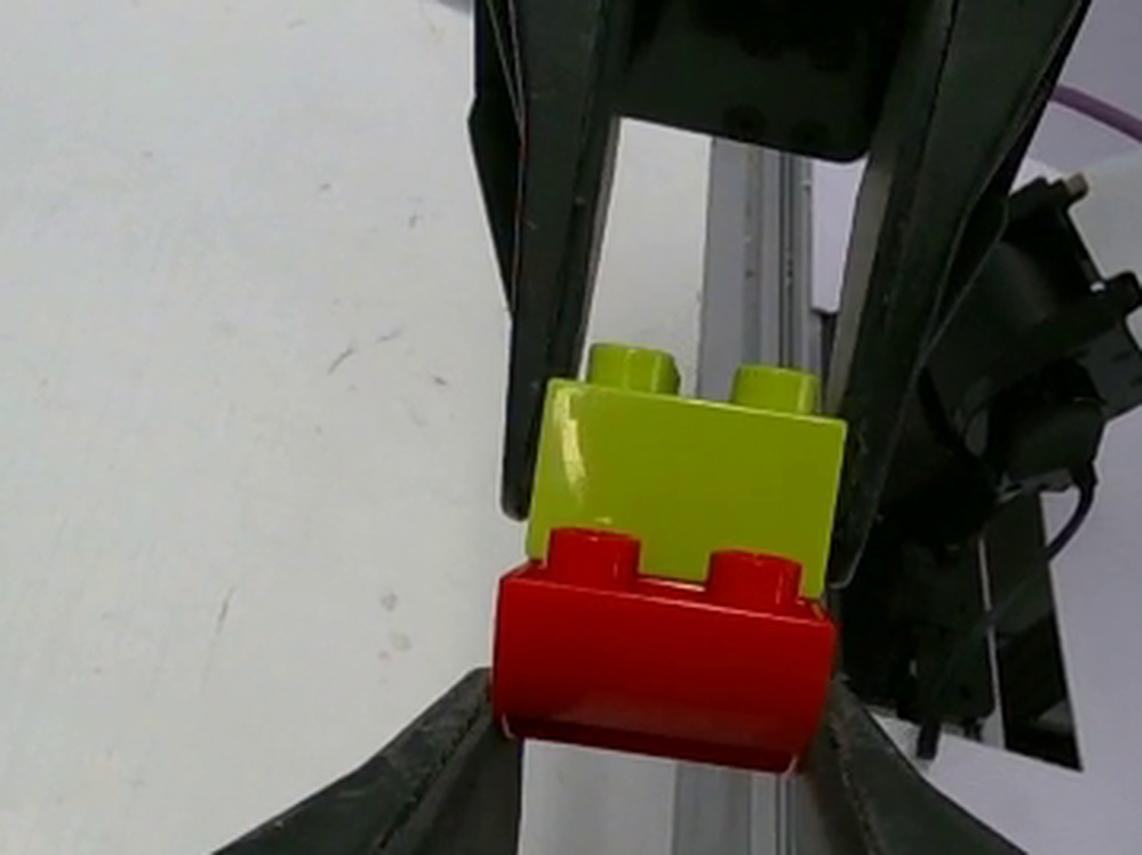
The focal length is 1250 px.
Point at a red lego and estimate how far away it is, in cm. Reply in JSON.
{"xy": [612, 656], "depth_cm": 12.2}
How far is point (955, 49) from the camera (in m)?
0.135
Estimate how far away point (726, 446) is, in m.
0.133
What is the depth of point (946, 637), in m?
0.505
